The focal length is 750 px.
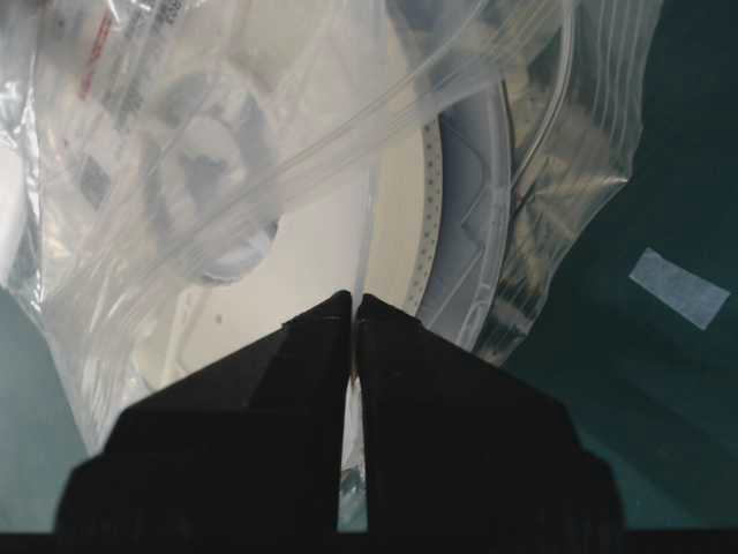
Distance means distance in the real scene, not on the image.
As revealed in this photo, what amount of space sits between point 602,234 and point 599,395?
3.4cm

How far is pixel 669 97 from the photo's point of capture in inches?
5.70

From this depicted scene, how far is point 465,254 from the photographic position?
16.6 centimetres

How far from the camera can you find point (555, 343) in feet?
0.537

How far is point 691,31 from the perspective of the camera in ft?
0.461

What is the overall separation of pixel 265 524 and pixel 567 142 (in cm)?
11.1

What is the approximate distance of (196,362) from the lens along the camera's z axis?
0.222 meters

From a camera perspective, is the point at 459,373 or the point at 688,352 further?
the point at 688,352

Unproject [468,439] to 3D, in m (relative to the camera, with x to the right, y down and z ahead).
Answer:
(0.011, 0.016, 0.080)

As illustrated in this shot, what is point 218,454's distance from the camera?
0.261ft

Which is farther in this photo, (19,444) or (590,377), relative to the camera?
(19,444)

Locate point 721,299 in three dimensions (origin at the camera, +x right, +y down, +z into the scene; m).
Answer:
(0.068, 0.002, 0.142)

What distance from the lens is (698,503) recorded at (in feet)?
0.491

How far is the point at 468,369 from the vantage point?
0.331 ft

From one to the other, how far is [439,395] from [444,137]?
0.284 feet

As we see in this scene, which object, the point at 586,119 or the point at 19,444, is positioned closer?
the point at 586,119

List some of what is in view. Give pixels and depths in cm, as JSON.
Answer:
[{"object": "small pale tape strip", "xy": [677, 289], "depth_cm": 14.6}]

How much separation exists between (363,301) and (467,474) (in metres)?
0.071
